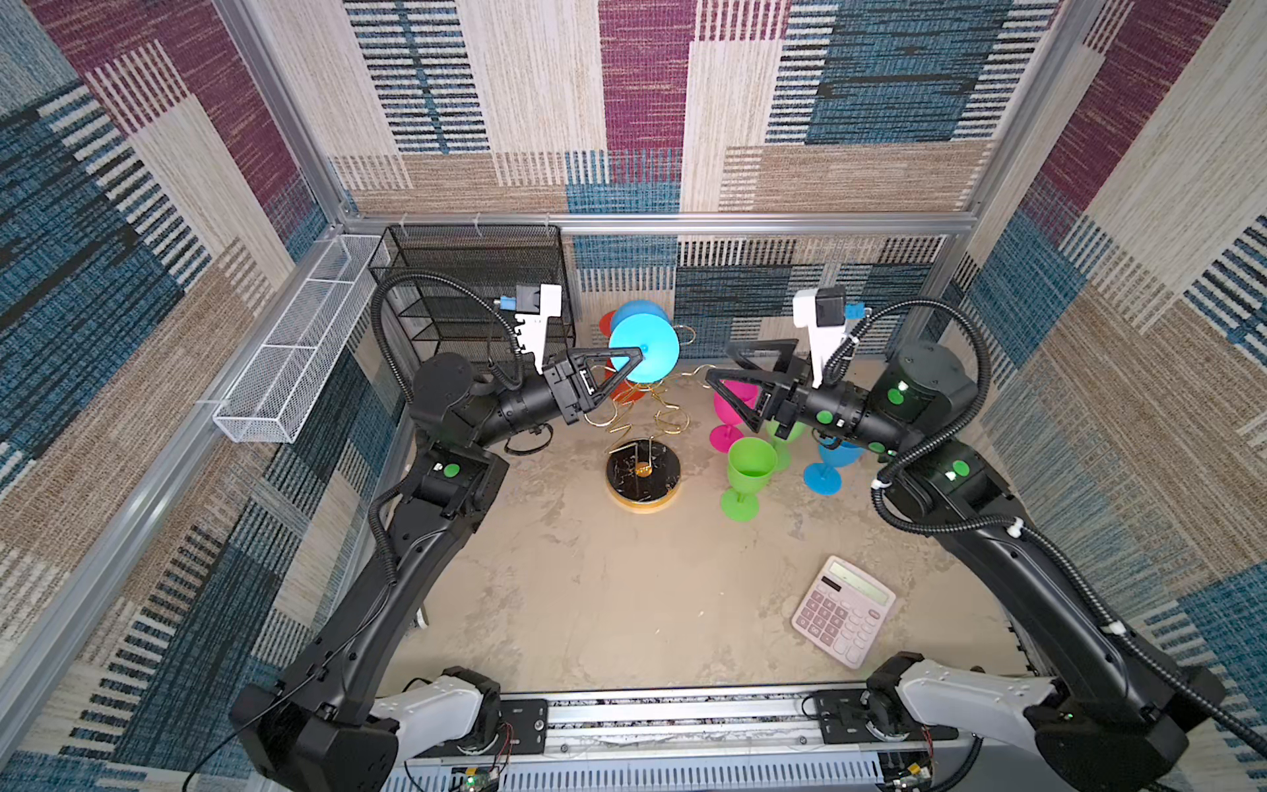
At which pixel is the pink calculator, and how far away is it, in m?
(841, 596), 0.845 m
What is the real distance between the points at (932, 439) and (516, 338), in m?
0.40
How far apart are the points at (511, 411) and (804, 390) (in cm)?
29.2
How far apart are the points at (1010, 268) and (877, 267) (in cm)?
24.7
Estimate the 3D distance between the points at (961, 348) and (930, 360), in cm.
72.7
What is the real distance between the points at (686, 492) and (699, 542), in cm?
11.3
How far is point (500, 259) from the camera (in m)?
1.05
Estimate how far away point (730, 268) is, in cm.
107.6
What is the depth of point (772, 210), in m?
0.97
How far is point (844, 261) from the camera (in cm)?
106.6
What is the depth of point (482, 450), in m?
0.49
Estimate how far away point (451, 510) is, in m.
0.47
